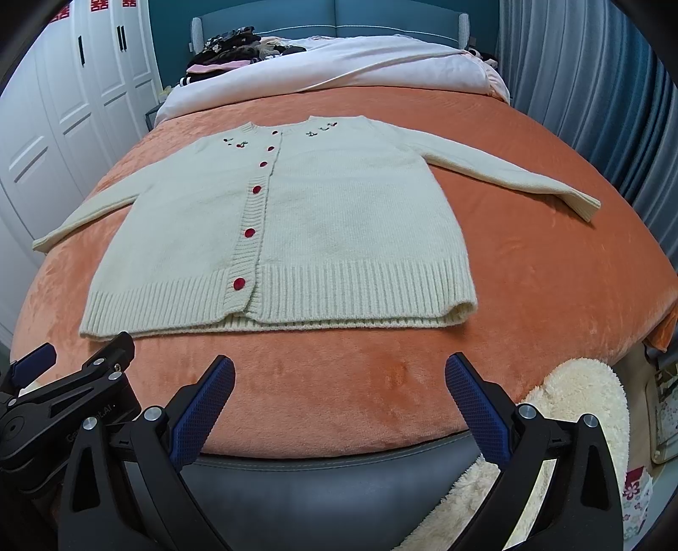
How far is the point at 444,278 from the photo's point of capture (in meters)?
0.224

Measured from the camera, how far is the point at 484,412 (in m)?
0.070

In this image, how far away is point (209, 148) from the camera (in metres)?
0.448

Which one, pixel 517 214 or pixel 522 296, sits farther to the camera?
pixel 517 214

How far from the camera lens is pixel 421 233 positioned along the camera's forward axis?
265 millimetres

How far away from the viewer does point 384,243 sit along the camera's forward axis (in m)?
0.260

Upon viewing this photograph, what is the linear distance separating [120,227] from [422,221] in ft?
1.443

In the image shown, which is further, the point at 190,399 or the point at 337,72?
the point at 337,72

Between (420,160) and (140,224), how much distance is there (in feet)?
1.448

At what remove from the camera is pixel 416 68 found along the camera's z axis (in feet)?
2.710

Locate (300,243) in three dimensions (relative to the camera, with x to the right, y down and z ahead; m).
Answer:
(-0.041, -0.043, 0.263)

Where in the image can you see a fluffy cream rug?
[584, 394]

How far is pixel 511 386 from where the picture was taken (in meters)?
0.180

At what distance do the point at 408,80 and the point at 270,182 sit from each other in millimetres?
973

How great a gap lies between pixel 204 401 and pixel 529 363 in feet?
0.834

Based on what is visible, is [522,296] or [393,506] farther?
[522,296]

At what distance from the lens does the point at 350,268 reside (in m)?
0.243

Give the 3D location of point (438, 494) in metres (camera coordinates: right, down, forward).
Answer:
(0.073, 0.155, 0.139)
